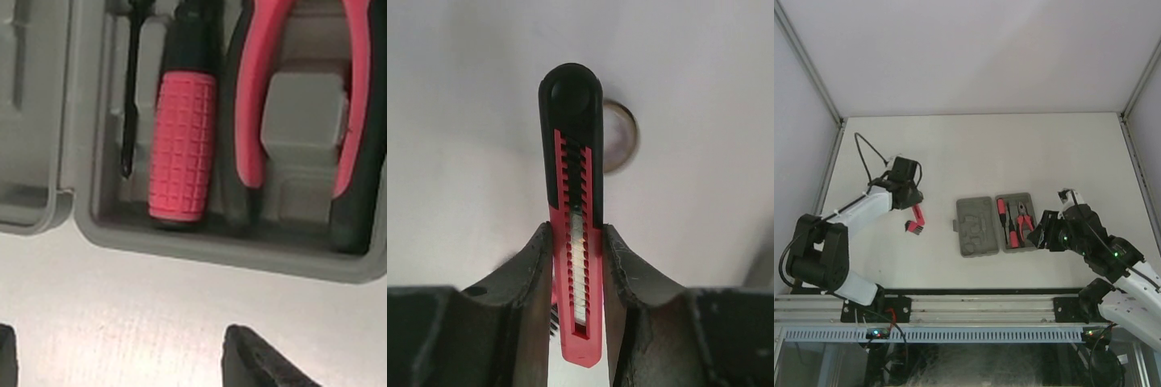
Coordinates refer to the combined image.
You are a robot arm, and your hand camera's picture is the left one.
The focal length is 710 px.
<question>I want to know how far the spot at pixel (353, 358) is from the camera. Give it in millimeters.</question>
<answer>257 mm</answer>
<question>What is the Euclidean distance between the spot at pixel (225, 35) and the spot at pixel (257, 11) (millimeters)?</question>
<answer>22 mm</answer>
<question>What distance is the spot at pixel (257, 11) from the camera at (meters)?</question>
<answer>0.244 m</answer>
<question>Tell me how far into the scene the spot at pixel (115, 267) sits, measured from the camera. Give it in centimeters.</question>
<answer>29.4 cm</answer>
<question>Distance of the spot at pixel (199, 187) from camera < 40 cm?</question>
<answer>yes</answer>
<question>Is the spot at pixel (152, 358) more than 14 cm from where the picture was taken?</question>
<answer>yes</answer>
